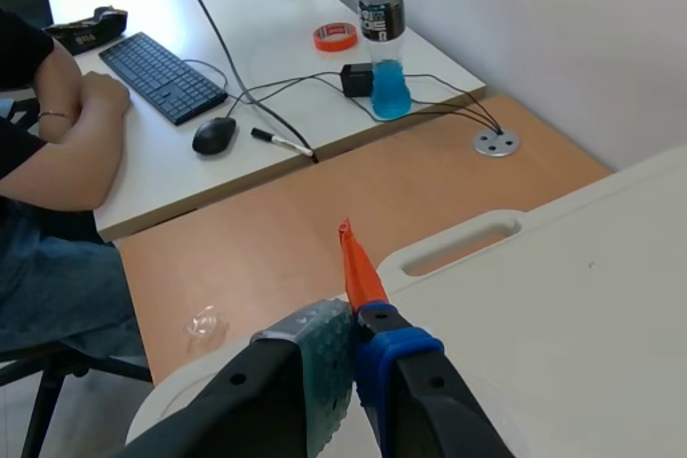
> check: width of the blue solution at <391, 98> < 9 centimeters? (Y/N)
Y
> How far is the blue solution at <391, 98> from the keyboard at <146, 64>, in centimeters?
~58.0 centimeters
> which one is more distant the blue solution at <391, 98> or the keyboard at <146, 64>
the keyboard
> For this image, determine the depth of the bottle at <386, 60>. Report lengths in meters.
~0.864 meters
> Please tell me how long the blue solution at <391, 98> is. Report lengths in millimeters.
~91 millimeters
